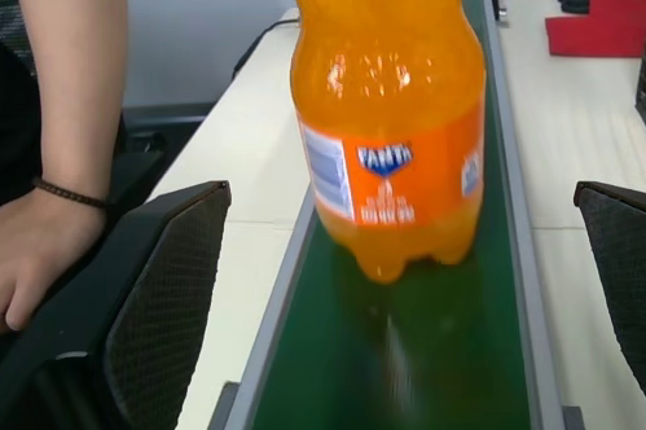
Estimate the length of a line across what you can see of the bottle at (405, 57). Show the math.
Real size: about 6.2 cm
Opposite edges: (292, 76), (481, 45)
Apparent size = sqrt((481 - 292)^2 + (76 - 45)^2) = 192 px
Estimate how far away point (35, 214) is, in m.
0.41
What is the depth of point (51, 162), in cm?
42.7
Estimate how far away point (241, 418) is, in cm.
14.2
